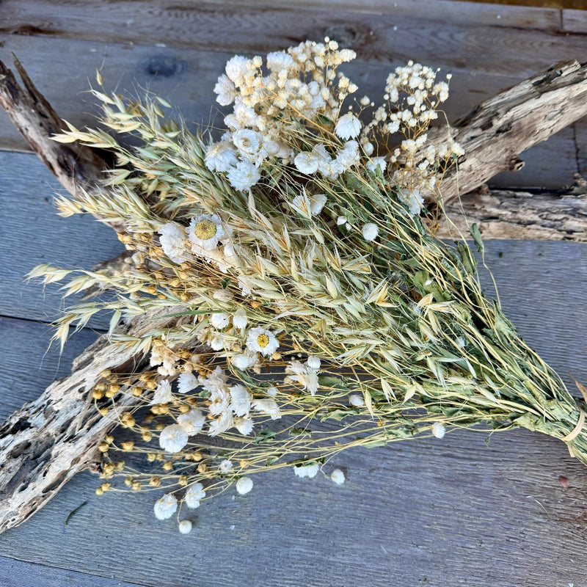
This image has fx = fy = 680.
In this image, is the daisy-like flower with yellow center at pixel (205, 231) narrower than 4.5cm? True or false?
True
